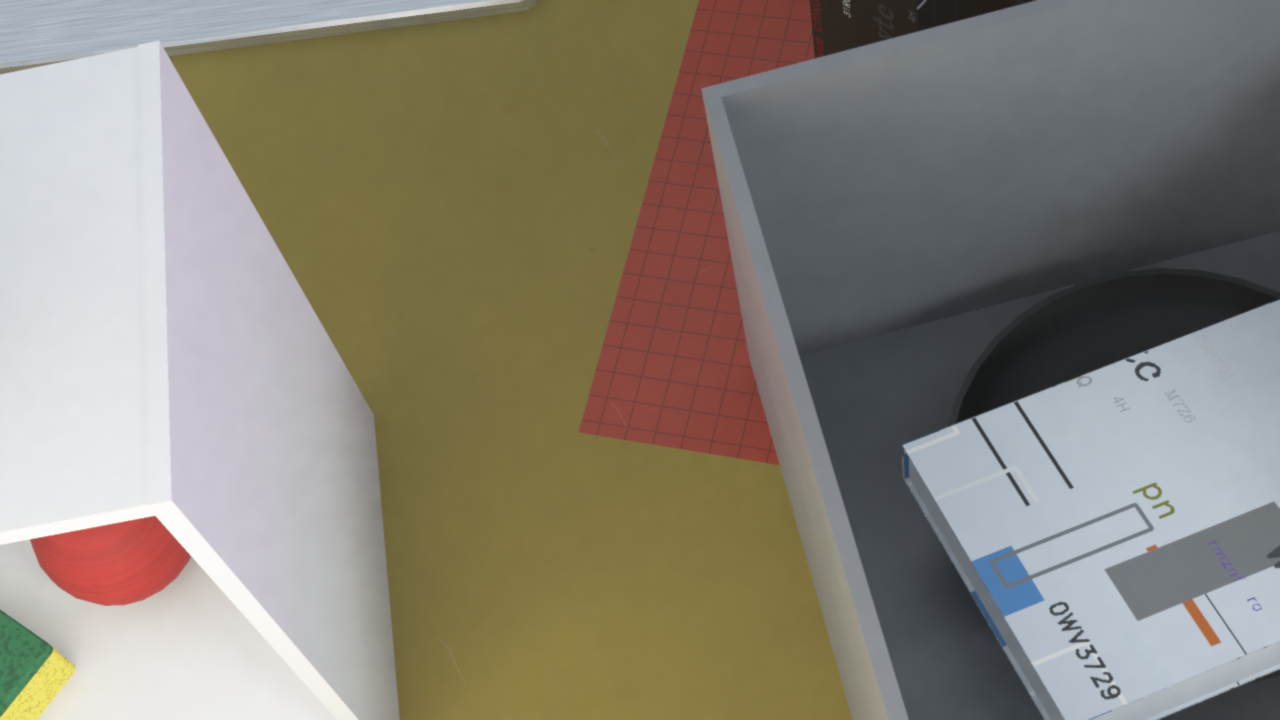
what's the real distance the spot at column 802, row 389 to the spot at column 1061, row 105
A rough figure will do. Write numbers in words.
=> Twenty centimetres
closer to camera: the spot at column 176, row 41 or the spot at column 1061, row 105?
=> The spot at column 1061, row 105
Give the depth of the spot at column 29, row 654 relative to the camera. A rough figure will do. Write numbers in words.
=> Eighty-six centimetres
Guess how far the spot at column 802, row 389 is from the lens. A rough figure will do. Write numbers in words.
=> Sixty-seven centimetres
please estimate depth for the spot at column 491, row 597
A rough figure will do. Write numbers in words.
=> Eighty-eight centimetres
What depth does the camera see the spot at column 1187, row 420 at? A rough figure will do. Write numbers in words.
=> Seventy-nine centimetres
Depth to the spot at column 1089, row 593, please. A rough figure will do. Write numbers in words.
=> Seventy-five centimetres
